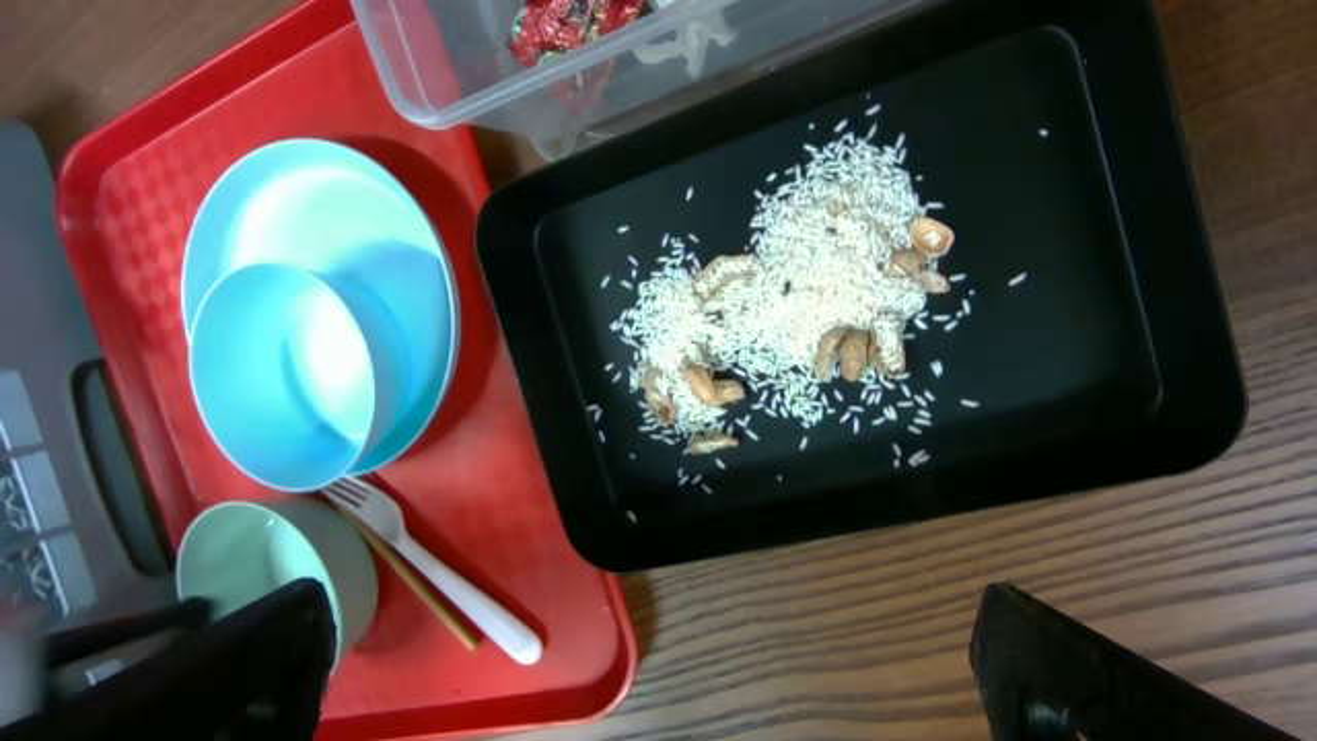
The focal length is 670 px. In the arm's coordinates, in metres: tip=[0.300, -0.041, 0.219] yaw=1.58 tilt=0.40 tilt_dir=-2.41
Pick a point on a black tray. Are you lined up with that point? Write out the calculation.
Black tray: at (1017, 83)
Going straight down, the gripper lands at: (786, 383)
Offset right in the picture ≈ 0.088 m
Offset up in the picture ≈ 0.126 m
Picture right, in the arm's axes = (cos(yaw), sin(yaw)) = (cos(1.58), sin(1.58)) = (-0.009, 1.000)
Picture up, in the arm's axes = (-sin(yaw), cos(yaw)) = (-1.000, -0.009)
Move = offset right × picture right + offset up × picture up = 0.088 × (-0.009, 1.000) + 0.126 × (-1.000, -0.009) = (-0.127, 0.087) m
Goal = tip + move = (0.300, -0.041) + (-0.127, 0.087) = (0.173, 0.046) m
Distance to move = √((-0.127)² + 0.087²) = 0.154 m
Lined up (within 0.02 m)? 0.154 ≥ 0.02, so no
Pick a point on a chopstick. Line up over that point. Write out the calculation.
Chopstick: at (468, 639)
Going straight down, the gripper lands at: (786, 383)
Offset right in the picture ≈ -0.173 m
Offset up in the picture ≈ -0.157 m
Picture right, in the arm's axes = (cos(yaw), sin(yaw)) = (cos(1.58), sin(1.58)) = (-0.009, 1.000)
Picture up, in the arm's axes = (-sin(yaw), cos(yaw)) = (-1.000, -0.009)
Move = offset right × picture right + offset up × picture up = -0.173 × (-0.009, 1.000) + (-0.157) × (-1.000, -0.009) = (0.159, -0.172) m
Goal = tip + move = (0.300, -0.041) + (0.159, -0.172) = (0.459, -0.213) m
Distance to move = √(0.159² + (-0.172)²) = 0.234 m
Lined up to begin with (within 0.02 m)? 0.234 ≥ 0.02, so no
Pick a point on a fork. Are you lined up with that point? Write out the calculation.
Fork: at (354, 495)
Going straight down, the gripper lands at: (786, 383)
Offset right in the picture ≈ -0.246 m
Offset up in the picture ≈ -0.080 m
Picture right, in the arm's axes = (cos(yaw), sin(yaw)) = (cos(1.58), sin(1.58)) = (-0.009, 1.000)
Picture up, in the arm's axes = (-sin(yaw), cos(yaw)) = (-1.000, -0.009)
Move = offset right × picture right + offset up × picture up = -0.246 × (-0.009, 1.000) + (-0.080) × (-1.000, -0.009) = (0.082, -0.245) m
Goal = tip + move = (0.300, -0.041) + (0.082, -0.245) = (0.382, -0.286) m
Distance to move = √(0.082² + (-0.245)²) = 0.258 m
Lined up (within 0.02 m)? 0.258 ≥ 0.02, so no
